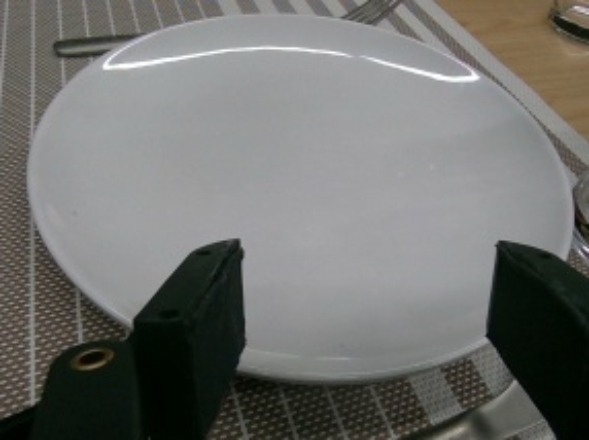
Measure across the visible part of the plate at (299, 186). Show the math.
Actual size ≈ 18.9 cm
Edges: (29, 198), (571, 198)
Size in pixels = 571 - 29 = 542 px
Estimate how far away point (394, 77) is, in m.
0.227
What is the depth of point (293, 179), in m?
0.178
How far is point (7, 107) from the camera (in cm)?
19.1
